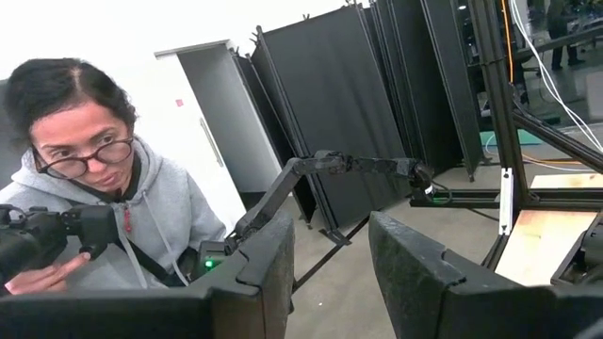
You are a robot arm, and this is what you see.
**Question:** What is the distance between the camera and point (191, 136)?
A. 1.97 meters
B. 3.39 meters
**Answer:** B

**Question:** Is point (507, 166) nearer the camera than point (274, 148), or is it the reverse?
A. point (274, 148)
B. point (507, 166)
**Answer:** B

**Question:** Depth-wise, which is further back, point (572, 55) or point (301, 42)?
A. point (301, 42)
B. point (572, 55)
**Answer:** B

